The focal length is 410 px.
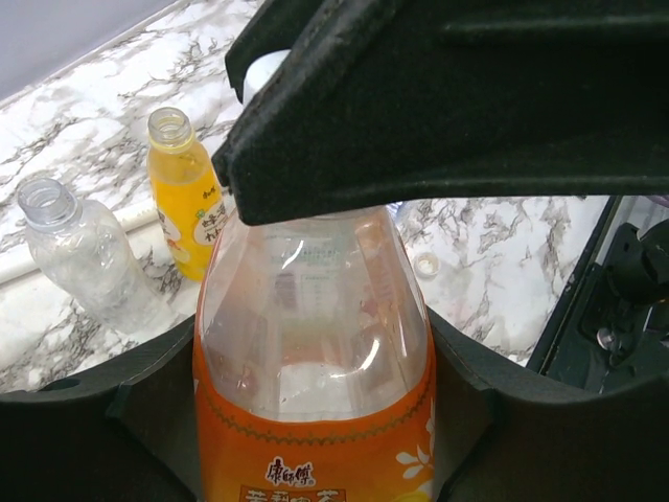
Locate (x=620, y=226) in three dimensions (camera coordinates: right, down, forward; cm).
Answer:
(40.3, -4.2, 57.9)

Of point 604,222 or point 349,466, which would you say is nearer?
point 349,466

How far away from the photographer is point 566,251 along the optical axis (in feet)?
1.803

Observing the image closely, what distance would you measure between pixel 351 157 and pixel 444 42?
0.019m

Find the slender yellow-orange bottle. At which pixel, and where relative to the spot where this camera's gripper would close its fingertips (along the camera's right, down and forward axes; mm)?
(188,199), offset (-112, -64, 175)

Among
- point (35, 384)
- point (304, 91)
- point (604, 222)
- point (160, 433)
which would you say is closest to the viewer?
point (304, 91)

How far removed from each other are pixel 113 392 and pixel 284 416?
0.109ft

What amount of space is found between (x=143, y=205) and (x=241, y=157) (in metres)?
0.447

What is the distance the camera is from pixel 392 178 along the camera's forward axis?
0.064 metres

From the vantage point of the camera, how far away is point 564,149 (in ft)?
0.204

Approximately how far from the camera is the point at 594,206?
0.591m

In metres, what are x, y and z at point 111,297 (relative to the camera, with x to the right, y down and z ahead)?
(-0.183, 0.033, 0.328)

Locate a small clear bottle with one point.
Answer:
[78,251]

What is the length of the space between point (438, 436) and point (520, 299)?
18.06 inches

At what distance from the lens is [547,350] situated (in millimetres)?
484

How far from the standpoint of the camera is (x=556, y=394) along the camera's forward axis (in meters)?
0.064

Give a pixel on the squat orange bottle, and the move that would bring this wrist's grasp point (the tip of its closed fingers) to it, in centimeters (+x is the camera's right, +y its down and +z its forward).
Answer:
[314, 345], offset (0.2, 0.0, -6.1)

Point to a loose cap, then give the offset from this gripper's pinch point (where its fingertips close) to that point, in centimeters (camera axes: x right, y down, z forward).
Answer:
(427, 264), offset (11.7, -0.9, 36.0)

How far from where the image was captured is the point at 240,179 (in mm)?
62

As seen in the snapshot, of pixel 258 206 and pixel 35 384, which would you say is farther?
pixel 35 384

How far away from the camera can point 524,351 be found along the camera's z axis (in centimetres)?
47.9
